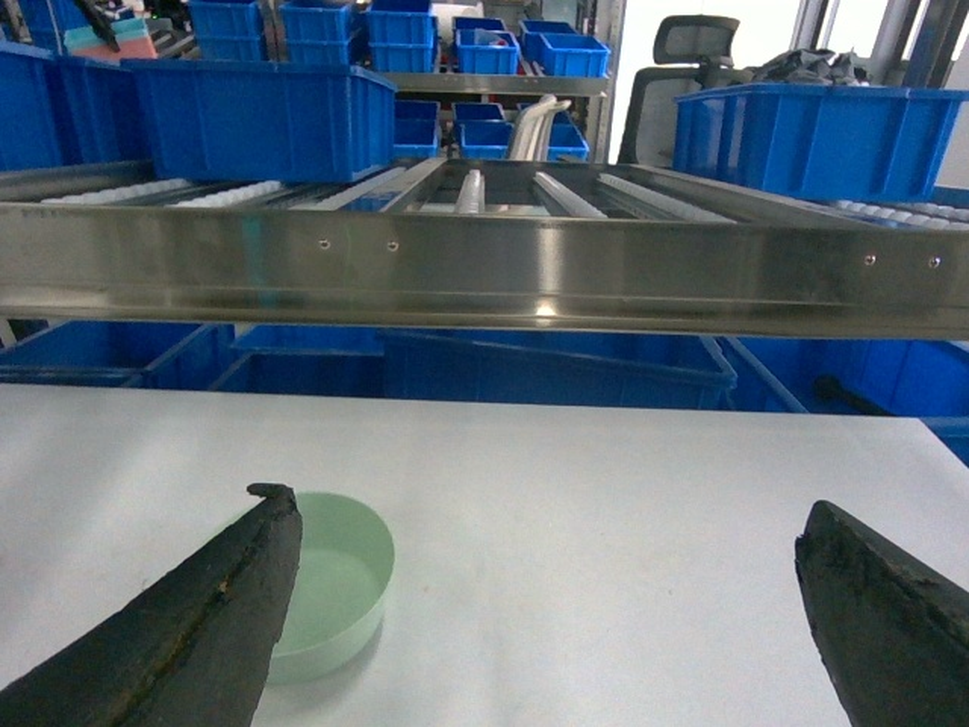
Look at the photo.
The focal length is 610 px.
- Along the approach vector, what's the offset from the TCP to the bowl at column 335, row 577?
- 0.203 meters.
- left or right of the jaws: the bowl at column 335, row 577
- Left.
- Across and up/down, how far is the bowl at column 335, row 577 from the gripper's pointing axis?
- 0.117 meters left; 0.249 meters down.
